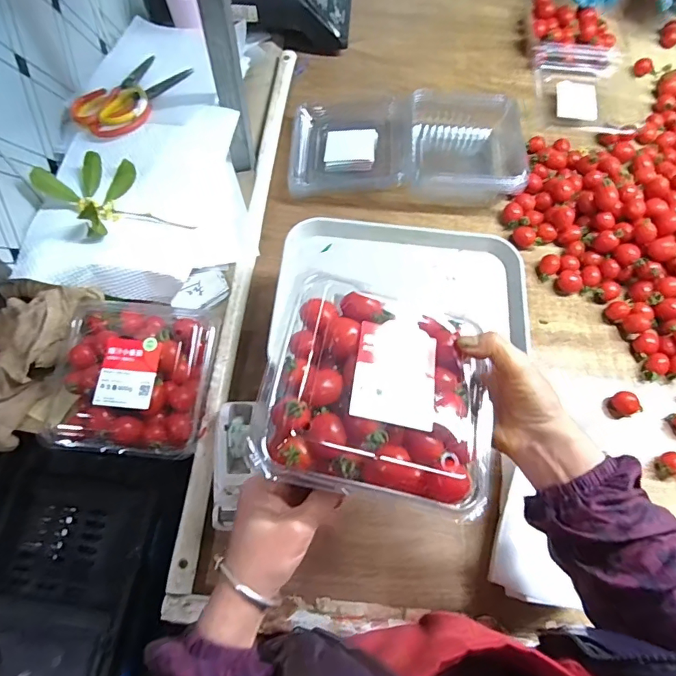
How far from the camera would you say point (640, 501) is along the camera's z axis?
337mm

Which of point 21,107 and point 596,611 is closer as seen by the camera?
point 596,611

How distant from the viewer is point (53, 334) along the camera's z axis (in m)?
0.540

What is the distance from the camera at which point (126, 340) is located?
526 millimetres

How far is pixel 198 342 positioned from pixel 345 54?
25.03 inches

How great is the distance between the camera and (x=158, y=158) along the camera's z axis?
23.14 inches

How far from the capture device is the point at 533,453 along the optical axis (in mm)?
363

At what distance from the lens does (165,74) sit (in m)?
0.661

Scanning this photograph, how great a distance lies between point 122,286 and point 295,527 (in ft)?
1.268

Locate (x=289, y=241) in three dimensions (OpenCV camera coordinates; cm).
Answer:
(-5.9, -11.7, 56.4)

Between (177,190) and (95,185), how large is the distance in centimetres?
10.0

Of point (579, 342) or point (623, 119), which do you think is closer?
point (579, 342)

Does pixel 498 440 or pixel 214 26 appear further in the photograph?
pixel 214 26

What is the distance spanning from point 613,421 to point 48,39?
868 mm

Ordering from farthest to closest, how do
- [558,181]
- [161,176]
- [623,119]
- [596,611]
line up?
1. [623,119]
2. [558,181]
3. [161,176]
4. [596,611]

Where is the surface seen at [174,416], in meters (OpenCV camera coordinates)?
(-0.184, 0.089, 0.523)

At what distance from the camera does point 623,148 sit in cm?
77.6

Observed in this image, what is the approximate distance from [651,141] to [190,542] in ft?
3.070

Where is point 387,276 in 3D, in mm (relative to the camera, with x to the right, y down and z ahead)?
(62, -76, 579)

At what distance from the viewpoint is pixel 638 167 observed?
2.443 ft

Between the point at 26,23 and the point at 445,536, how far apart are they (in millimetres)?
766

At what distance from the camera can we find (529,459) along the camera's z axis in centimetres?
36.6

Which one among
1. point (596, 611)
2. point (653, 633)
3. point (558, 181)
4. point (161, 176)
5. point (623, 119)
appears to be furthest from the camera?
point (623, 119)
